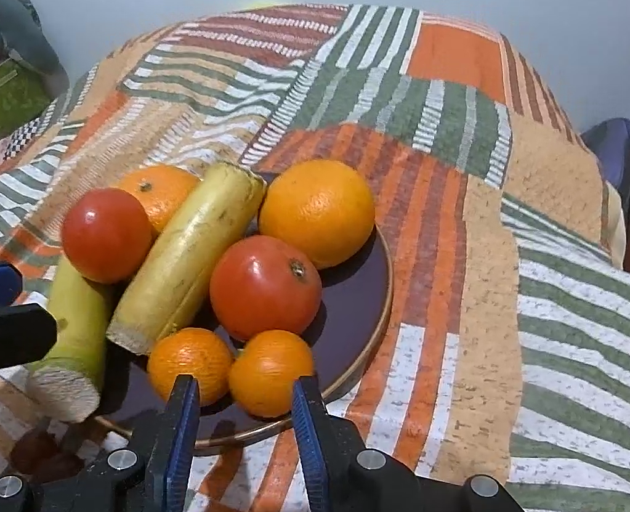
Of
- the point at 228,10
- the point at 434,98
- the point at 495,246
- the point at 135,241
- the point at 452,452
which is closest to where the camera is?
the point at 452,452

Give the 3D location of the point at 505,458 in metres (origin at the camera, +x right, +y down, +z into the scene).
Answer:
(0.084, 0.079, 0.128)

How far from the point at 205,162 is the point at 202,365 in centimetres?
19.4

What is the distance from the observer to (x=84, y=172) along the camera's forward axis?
0.275 m

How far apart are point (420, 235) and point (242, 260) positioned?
0.118m

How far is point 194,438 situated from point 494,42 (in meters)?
0.566

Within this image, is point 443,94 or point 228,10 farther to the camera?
point 228,10

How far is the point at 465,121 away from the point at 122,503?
0.345 meters

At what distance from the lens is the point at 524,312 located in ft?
0.603

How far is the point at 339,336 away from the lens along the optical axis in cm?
16.8

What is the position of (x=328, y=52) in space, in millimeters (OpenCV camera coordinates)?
(24, -229, 389)

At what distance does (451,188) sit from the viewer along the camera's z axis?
11.31 inches

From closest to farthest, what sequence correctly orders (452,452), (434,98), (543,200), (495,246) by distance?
(452,452), (495,246), (543,200), (434,98)

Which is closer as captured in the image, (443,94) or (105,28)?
(443,94)

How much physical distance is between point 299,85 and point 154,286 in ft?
0.914

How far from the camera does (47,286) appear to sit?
0.660 feet

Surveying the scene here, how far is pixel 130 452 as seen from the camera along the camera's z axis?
68 millimetres

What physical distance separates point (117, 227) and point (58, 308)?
4.9 cm

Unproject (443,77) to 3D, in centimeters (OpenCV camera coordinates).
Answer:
(14.1, -18.8, 35.6)

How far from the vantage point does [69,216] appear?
15.0cm

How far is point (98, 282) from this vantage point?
167 millimetres

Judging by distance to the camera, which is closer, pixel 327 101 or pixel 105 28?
pixel 327 101

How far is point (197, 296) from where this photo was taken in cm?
16.7
